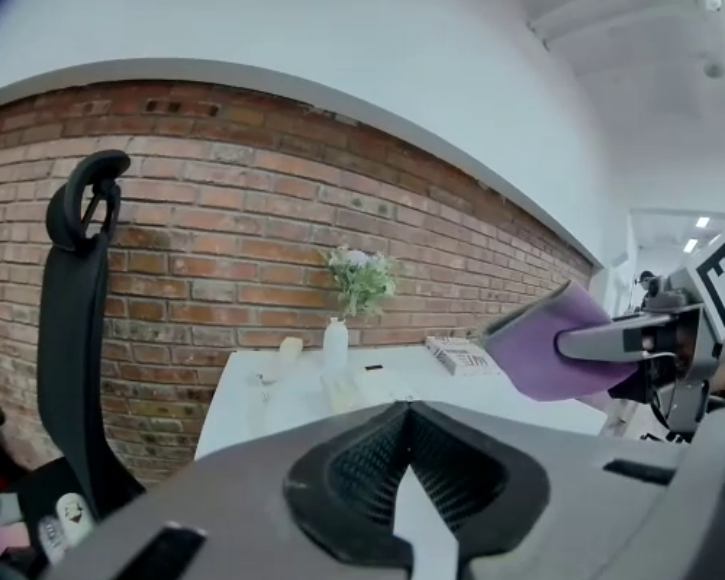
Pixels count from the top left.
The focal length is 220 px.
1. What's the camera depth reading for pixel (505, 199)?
Depth: 86.7 centimeters.
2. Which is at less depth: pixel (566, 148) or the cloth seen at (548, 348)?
The cloth seen at (548, 348) is in front.
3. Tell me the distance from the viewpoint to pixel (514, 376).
The depth is 18.8 centimeters.
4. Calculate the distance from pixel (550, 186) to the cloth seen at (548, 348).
That's roughly 114.7 centimeters.
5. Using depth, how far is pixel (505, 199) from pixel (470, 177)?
Roughly 26.0 centimeters.
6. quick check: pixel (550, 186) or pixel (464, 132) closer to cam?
That would be pixel (464, 132).
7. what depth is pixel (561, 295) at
About 14.7 centimeters.
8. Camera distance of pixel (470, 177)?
The depth is 77.1 centimeters.
